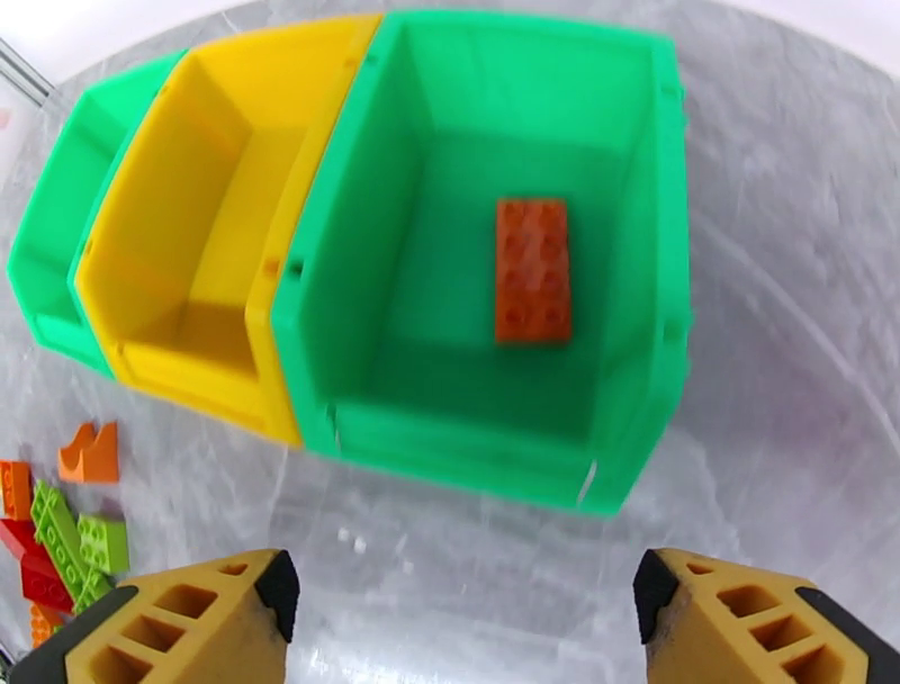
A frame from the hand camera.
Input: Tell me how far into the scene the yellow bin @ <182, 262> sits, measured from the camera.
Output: 22.0 centimeters
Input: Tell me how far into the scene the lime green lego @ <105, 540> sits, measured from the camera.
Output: 19.4 centimeters
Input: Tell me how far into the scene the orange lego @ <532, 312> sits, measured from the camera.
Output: 19.3 centimeters
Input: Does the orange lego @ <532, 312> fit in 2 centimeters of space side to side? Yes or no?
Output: no
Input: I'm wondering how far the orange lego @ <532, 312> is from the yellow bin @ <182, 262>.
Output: 18.5 centimeters
